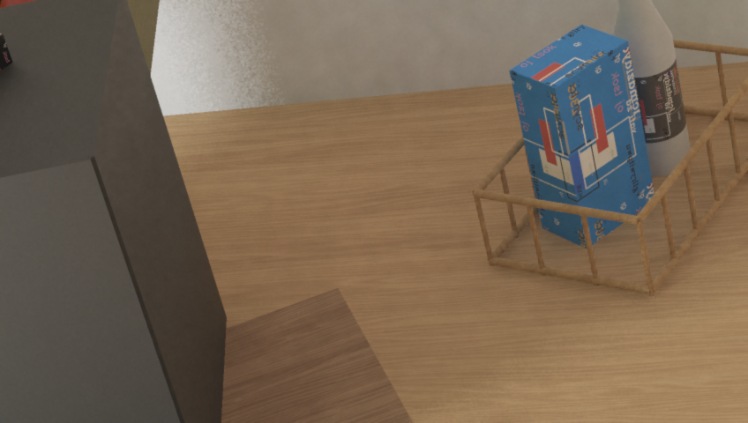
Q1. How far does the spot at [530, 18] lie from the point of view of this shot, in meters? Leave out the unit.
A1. 2.30

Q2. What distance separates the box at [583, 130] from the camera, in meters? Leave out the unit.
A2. 2.01

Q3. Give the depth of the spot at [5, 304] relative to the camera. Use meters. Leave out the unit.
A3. 1.73

